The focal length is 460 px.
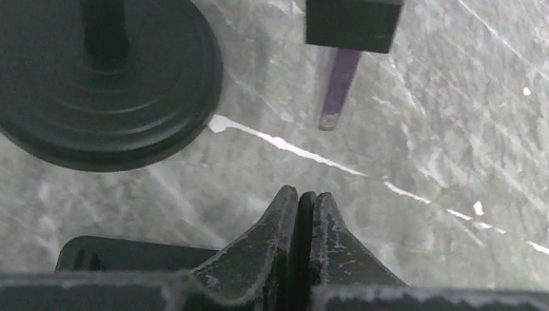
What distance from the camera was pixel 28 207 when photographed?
20.9 cm

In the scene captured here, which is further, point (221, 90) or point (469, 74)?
point (469, 74)

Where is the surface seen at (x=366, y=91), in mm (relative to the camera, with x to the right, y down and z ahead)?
(57, -40, 278)

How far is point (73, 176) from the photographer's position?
21.8 cm

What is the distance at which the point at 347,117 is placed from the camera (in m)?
0.266

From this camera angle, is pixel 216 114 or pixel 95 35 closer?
pixel 95 35

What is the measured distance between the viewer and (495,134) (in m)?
0.290

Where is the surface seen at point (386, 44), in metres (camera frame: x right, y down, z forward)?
(0.029, -0.028, 0.114)

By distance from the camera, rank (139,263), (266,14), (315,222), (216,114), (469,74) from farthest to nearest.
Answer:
(469,74)
(266,14)
(216,114)
(139,263)
(315,222)

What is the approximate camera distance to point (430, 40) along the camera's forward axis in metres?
0.309

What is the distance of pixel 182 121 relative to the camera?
0.227 m

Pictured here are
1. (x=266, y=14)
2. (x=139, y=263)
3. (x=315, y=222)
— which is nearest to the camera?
(x=315, y=222)

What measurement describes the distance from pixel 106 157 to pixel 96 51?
0.162ft

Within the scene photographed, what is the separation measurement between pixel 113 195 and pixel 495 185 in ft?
0.723

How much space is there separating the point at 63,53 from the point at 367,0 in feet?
0.558

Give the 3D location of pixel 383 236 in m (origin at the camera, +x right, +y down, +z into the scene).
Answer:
(0.059, 0.044, 0.242)

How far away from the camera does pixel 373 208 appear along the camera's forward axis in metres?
0.247

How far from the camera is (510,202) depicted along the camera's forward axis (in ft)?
0.890

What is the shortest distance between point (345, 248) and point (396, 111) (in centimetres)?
19.8

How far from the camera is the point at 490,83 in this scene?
1.008 ft

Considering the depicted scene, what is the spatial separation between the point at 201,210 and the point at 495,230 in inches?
6.79

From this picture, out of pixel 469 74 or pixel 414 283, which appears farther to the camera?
pixel 469 74
